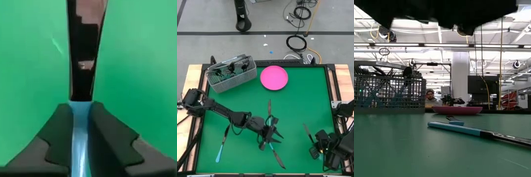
[request] Which is at a greater distance from the camera, pixel (30, 131) or the blue-handled knife near (86, 3)? Answer in a sentence.
[reply] It would be pixel (30, 131).
[request] depth of pixel (8, 129)
Answer in a sentence.
[reply] The camera is 18.2 centimetres from pixel (8, 129).
[request] Guess how far pixel (63, 149) is from the lens. Answer in a sentence.
[reply] It's about 6.7 centimetres away.
[request] Please report the distance between the lens and pixel (86, 26). Answer in a sentence.
[reply] The depth is 9.3 centimetres.
[request] Checking: how far is pixel (96, 140) from my camera right now? Tell me briefly.
[reply] About 8.1 centimetres from the camera.
[request] Depth estimate for pixel (51, 49), please. Tell me briefly.
[reply] Around 17.4 centimetres.
[request] Range to pixel (61, 39)? Tell me briefly.
[reply] 17.3 centimetres, roughly.
